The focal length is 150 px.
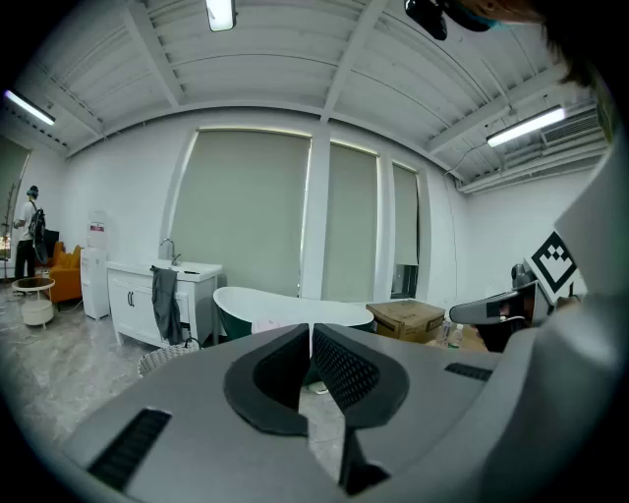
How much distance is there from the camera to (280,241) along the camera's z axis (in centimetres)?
159.6

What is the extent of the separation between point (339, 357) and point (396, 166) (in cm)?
263.8

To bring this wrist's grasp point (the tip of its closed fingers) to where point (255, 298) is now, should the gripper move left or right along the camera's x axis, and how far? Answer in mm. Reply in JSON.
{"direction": "left", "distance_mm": 527}

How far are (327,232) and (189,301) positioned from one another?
1.439 m

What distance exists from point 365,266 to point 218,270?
5.284ft

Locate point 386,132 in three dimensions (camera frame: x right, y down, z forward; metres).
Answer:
(1.008, -1.600, 1.531)

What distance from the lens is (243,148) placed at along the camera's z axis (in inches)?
59.07

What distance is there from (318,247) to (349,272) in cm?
52.1

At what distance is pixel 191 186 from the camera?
1379mm

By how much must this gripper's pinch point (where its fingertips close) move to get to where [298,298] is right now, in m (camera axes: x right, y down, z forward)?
(-0.134, 0.405, 1.313)

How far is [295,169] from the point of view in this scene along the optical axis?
163.7cm

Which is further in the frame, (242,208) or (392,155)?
(392,155)

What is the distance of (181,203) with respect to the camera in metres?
1.354

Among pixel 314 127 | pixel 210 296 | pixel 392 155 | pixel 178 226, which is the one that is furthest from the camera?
pixel 392 155

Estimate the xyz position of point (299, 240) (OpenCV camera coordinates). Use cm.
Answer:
(-13.2, -13.0, 164.0)

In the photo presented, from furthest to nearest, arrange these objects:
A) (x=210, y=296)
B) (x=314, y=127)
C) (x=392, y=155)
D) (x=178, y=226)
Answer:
(x=392, y=155) → (x=314, y=127) → (x=178, y=226) → (x=210, y=296)

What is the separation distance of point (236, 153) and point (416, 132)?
8.150ft

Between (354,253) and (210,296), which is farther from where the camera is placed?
(354,253)

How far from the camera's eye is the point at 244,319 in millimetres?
694

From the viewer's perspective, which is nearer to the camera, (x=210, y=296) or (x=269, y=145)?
(x=210, y=296)

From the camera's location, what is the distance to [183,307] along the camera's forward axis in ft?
2.673

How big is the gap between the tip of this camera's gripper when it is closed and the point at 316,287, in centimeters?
141.3

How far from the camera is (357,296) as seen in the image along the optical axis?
173.3 centimetres

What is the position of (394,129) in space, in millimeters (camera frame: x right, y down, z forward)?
(1168, -1722, 1559)

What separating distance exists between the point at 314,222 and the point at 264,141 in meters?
1.227

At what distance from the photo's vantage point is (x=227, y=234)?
147.3 centimetres

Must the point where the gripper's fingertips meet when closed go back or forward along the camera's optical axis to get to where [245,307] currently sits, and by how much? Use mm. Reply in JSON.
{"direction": "forward", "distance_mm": 1073}
